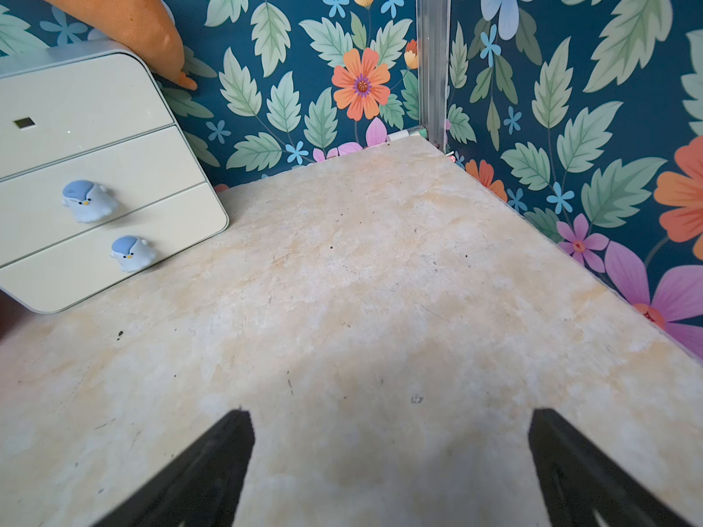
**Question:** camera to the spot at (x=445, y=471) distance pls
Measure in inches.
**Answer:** ~6.3 in

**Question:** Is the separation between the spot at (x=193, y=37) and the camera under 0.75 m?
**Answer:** Yes

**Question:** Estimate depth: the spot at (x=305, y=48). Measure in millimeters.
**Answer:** ~386 mm

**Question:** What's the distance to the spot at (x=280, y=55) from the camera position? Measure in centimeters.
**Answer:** ~38.3 cm

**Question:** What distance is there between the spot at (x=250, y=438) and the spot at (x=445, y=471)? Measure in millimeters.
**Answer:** ~118 mm

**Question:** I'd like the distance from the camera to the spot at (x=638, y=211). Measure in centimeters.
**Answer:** ~22.7 cm

